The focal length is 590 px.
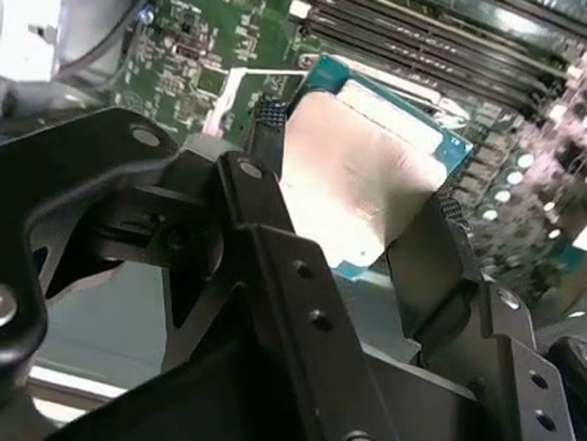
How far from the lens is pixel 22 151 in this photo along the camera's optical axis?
3.44 inches

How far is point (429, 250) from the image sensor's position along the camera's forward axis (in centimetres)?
14.2

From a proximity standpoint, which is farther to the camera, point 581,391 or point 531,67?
point 531,67

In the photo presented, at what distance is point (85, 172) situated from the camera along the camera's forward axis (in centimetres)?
9.0

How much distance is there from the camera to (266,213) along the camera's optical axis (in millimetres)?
100

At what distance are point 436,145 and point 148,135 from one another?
0.236ft

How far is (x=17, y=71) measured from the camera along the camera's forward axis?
0.791ft

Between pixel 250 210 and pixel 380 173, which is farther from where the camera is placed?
pixel 380 173

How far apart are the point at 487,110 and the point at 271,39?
0.13m

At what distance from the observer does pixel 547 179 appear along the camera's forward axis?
0.35 meters

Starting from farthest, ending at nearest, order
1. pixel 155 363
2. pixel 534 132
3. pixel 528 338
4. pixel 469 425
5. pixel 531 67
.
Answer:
pixel 534 132, pixel 531 67, pixel 155 363, pixel 528 338, pixel 469 425

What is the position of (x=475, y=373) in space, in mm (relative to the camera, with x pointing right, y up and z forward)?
(31, -26, 98)

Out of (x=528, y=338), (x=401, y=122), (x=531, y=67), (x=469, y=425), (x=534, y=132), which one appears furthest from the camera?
(x=534, y=132)

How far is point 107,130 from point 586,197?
12.92 inches

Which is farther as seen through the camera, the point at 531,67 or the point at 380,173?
the point at 531,67

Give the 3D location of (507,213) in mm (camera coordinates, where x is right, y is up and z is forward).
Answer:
(135, 4, 366)

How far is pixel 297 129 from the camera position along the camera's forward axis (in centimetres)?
14.0

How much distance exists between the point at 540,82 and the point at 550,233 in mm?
106

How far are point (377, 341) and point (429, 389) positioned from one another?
0.26 m

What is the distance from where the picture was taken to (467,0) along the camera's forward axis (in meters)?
0.29

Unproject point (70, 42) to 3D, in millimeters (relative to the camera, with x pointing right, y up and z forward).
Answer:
(-126, 100, 331)

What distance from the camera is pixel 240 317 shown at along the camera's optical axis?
0.09 meters

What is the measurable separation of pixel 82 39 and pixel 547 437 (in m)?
0.32
